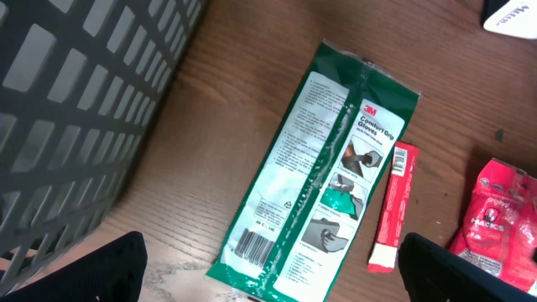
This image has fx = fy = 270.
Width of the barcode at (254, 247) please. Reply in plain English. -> In reality, the barcode at (254, 247) is 1.4 inches wide.
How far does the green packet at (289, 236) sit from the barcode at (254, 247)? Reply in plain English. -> Taking depth into account, the barcode at (254, 247) and the green packet at (289, 236) are 1.6 inches apart.
